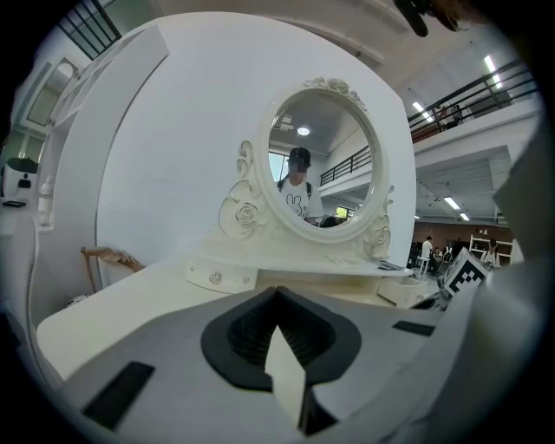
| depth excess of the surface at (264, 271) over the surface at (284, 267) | 11.4 cm |
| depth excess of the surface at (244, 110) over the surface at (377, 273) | 6.0 cm |
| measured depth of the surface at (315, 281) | 40.9 cm |
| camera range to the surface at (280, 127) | 41.1 cm |
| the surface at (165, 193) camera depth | 36.6 cm |
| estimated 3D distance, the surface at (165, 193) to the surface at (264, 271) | 42.5 cm |
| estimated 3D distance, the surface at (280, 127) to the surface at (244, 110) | 14.0 cm |
